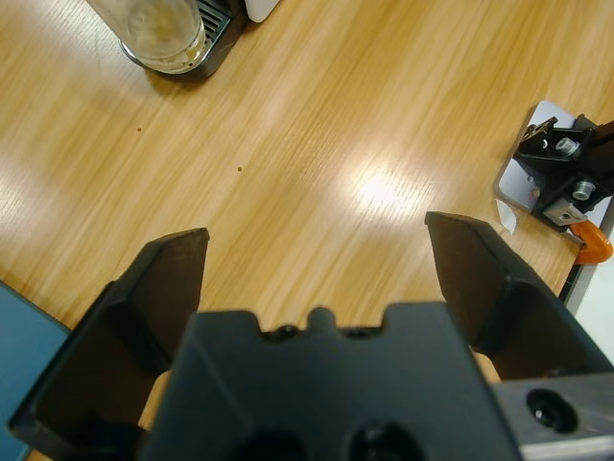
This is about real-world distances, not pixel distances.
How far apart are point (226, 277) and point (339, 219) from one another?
0.117m

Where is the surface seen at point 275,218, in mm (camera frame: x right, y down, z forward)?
(-35, -29, 266)

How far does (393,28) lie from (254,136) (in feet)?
0.591

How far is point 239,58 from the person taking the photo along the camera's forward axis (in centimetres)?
27.3

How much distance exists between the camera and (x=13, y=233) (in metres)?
0.250

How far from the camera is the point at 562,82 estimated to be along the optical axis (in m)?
0.293

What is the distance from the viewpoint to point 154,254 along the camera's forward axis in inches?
3.40

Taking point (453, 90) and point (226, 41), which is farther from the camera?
point (453, 90)

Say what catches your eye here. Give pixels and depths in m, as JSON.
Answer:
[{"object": "coffee", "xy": [165, 38], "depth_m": 0.211}]

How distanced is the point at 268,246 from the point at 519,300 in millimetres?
214

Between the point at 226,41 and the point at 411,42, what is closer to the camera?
the point at 226,41

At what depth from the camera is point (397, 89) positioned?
11.08 inches

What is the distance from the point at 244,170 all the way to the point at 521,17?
1.110 ft

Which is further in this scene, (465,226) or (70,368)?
(465,226)

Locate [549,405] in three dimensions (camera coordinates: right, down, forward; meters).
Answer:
(0.041, 0.027, 0.049)

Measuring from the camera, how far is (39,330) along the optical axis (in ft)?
0.801

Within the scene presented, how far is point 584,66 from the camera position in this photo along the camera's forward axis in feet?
0.972

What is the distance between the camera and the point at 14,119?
25.6cm
